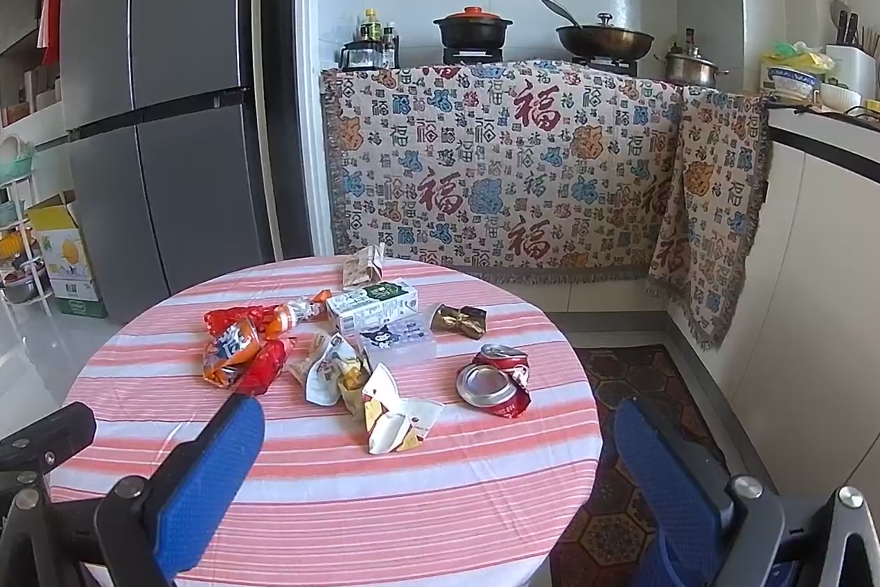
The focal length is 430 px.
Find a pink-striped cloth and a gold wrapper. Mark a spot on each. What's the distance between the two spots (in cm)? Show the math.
Pink-striped cloth: pixel (333, 511), depth: about 29.9 cm
Gold wrapper: pixel (459, 321), depth: about 53.9 cm
Difference across the image: about 17.2 cm
Depth difference = 53.9 - 29.9 = 24.0 cm
Straight-line distance = sqrt(difference across the image^2 + depth difference^2) = sqrt(17.2^2 + 24.0^2) = 29.5 cm
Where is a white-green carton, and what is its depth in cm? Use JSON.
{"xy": [373, 307], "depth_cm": 53.5}
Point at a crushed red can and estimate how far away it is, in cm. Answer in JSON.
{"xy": [493, 382], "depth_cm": 42.2}
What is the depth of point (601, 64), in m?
1.153
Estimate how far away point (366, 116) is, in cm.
100.8
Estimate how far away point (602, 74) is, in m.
0.947
